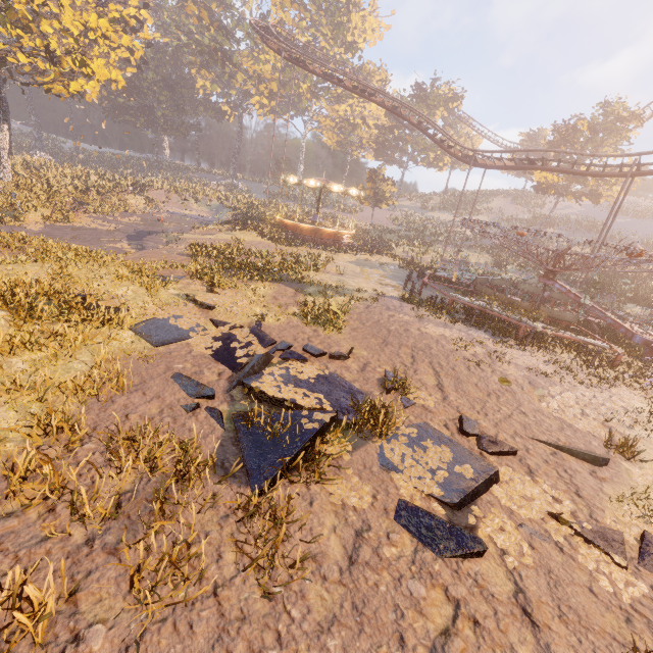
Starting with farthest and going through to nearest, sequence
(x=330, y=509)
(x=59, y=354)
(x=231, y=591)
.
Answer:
(x=59, y=354), (x=330, y=509), (x=231, y=591)

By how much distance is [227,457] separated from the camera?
16.6ft

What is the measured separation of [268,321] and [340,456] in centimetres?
588

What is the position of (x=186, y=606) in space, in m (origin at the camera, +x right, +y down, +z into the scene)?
(-1.35, 2.69, 3.14)

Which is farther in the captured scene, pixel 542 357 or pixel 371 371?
pixel 542 357

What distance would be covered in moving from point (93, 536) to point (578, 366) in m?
13.2

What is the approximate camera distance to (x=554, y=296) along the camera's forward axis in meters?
19.4

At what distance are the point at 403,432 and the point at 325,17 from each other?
2769 inches

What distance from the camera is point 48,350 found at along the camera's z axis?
6742 mm

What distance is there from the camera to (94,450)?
474cm

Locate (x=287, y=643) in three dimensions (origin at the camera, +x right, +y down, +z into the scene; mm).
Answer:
(-375, 3021, 3113)

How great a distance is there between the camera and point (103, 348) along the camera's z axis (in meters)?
7.06

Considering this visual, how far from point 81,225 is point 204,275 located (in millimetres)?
13541

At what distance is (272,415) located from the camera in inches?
215

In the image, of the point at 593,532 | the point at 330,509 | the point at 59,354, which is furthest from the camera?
the point at 59,354

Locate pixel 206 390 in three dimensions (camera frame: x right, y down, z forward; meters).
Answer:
(-2.33, 1.24, 6.34)

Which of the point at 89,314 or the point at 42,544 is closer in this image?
the point at 42,544

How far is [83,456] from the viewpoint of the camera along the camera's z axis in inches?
181

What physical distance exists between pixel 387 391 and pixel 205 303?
6.19 meters

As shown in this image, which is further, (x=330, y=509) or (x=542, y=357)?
(x=542, y=357)

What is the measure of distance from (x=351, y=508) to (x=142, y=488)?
9.33 ft

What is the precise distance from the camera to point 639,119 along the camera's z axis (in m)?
33.0

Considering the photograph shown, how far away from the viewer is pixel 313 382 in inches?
288
